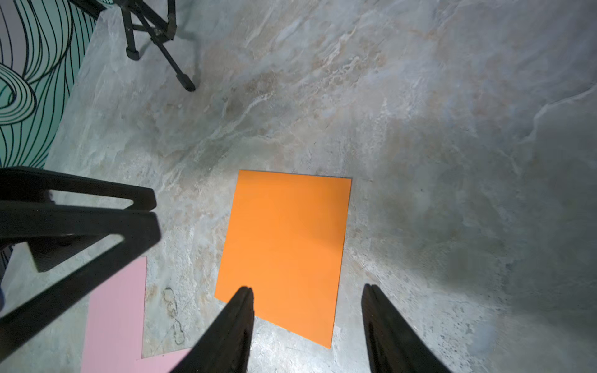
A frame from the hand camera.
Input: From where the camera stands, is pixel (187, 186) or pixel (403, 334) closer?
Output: Going with pixel (403, 334).
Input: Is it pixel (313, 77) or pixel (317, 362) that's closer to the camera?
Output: It looks like pixel (317, 362) is nearer.
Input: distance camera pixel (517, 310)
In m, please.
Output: I'd estimate 0.120 meters.
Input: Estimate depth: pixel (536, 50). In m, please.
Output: It's about 0.140 meters away.
